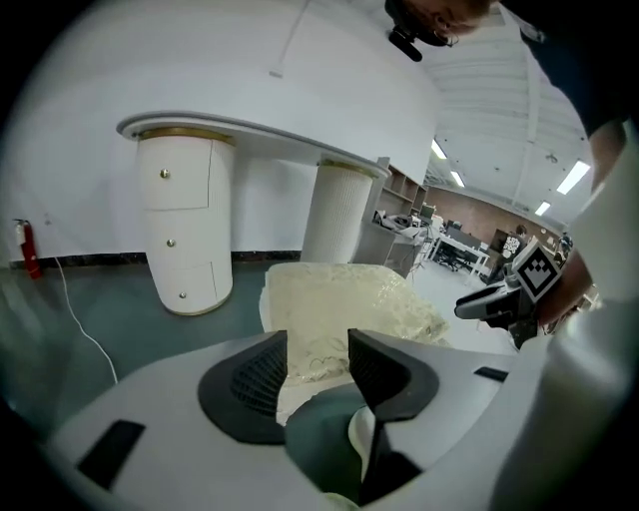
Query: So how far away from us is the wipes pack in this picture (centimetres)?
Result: Can't see any wipes pack
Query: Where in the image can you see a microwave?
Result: Not in view
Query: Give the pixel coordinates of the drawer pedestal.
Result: column 185, row 225
